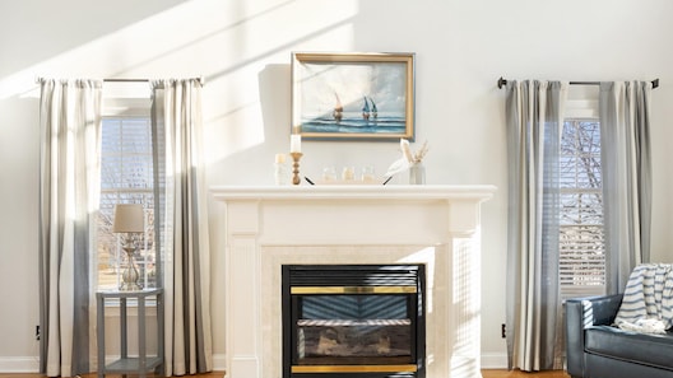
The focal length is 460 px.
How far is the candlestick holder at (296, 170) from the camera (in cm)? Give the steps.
Opposite edges: (296, 151), (296, 185)
Actual span ≈ 24.8 cm
Apparent span = 185 − 151 = 34 px
Depth = focal length × actual span ÷ apparent span = 460 × 24.8 ÷ 34 = 335.5 cm
